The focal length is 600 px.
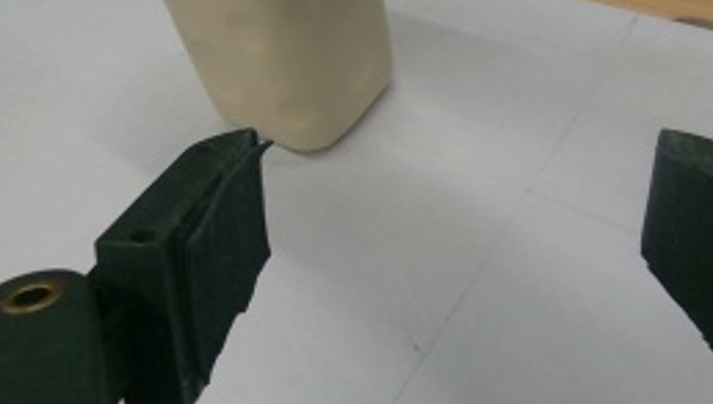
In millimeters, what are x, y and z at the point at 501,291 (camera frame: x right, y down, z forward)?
(59, 36, 242)

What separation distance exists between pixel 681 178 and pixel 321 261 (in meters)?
0.194

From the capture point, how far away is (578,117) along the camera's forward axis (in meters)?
0.291

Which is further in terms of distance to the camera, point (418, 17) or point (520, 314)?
point (418, 17)

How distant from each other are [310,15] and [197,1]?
1.88 inches

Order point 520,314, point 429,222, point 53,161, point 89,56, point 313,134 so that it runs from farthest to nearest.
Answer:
point 89,56 > point 53,161 > point 313,134 > point 429,222 > point 520,314

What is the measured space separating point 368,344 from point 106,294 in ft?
0.578

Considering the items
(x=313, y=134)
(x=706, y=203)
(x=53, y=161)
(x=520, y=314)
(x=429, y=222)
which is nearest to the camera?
(x=706, y=203)

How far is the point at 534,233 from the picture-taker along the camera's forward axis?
256mm

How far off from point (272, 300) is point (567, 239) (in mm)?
128

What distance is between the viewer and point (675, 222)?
90mm

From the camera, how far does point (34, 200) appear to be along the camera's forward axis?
326 millimetres

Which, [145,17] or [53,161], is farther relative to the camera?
[145,17]

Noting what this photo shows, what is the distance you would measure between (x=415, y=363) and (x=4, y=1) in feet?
1.429

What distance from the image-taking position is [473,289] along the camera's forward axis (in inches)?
9.68

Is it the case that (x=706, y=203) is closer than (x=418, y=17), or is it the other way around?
(x=706, y=203)

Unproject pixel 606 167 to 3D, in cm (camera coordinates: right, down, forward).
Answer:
(11.6, -1.6, 26.9)

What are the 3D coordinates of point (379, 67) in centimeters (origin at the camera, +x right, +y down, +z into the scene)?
(1.2, -6.9, 30.4)

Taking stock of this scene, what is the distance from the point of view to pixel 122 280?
0.236 feet

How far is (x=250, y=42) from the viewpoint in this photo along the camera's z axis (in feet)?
0.821

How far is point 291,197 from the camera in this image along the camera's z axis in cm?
29.4

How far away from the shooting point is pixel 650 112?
28.5 centimetres

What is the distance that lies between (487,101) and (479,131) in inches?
0.91
